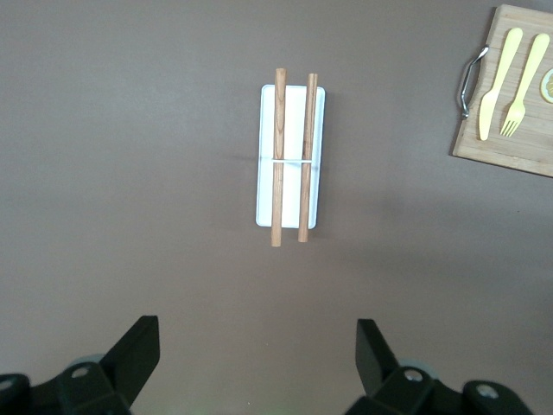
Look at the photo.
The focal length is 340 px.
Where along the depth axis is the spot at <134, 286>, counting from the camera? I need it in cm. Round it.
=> 63
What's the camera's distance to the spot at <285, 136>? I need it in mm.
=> 523
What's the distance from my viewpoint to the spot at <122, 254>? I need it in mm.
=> 617
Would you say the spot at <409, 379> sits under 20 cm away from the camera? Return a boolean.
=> true
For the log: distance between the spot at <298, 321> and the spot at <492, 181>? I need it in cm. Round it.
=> 43
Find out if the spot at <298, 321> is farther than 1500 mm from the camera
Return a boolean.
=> false
